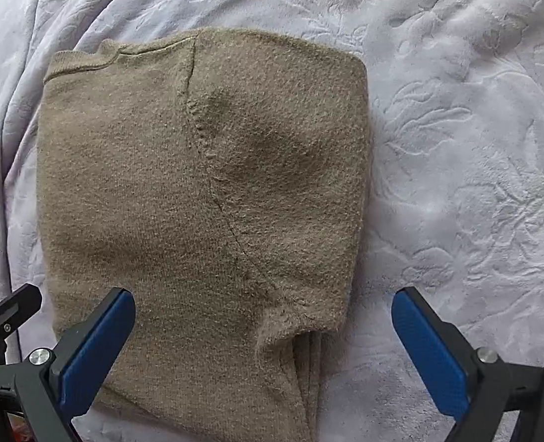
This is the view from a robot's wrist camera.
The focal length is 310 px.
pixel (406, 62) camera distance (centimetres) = 17.2
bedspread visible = Y.
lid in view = N.
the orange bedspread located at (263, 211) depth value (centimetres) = Not found.
